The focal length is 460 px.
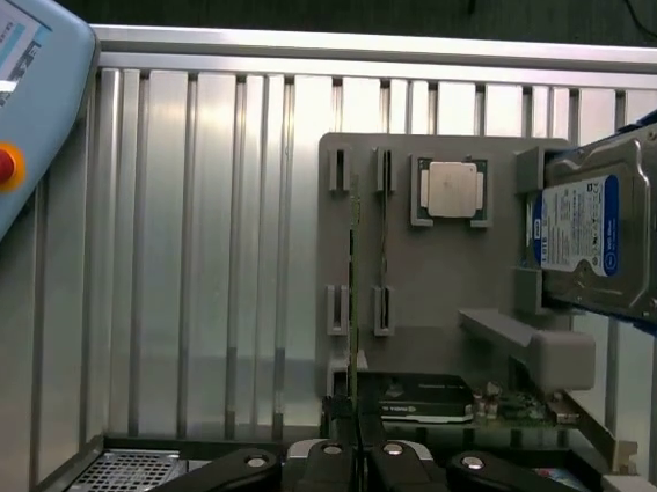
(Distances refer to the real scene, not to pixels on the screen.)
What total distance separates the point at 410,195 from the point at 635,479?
261mm

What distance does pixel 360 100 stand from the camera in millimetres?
375

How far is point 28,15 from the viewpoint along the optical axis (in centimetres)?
33.3

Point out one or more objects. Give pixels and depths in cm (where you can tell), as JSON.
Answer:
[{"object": "grey holder", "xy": [447, 293], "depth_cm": 37.0}, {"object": "square processor chip", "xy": [452, 188], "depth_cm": 35.6}, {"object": "ram", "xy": [353, 281]}, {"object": "slatted desk", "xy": [192, 259], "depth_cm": 37.3}, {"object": "hard drive", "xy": [592, 230], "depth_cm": 27.6}]

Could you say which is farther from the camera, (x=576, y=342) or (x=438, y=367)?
(x=438, y=367)

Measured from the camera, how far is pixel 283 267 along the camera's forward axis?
374 millimetres

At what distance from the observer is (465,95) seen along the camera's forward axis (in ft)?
1.236

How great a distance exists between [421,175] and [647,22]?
1.333 meters

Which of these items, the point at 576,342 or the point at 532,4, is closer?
the point at 576,342

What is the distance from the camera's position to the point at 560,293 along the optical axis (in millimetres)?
312

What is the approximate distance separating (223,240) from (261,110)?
11.1cm

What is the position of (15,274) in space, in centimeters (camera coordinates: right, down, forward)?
(-25.6, 2.4, 37.0)

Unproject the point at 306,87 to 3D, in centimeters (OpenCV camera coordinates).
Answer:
(-1.8, -13.1, 37.5)

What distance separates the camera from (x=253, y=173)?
375 millimetres

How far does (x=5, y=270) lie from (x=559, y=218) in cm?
43.0

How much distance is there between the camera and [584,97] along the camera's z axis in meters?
0.379

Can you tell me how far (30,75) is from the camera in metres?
0.333

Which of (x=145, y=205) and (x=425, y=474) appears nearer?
(x=425, y=474)
